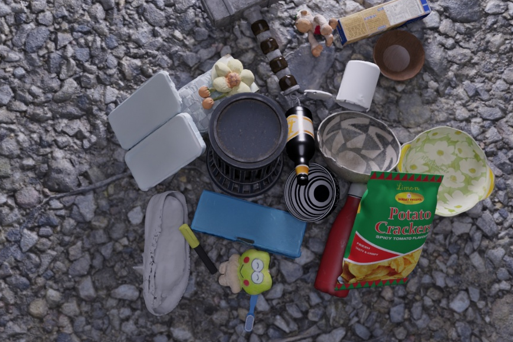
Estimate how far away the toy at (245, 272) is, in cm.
110.8
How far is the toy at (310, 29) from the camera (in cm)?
117.5
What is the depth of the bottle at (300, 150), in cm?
110.4
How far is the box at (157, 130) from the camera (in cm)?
108.0
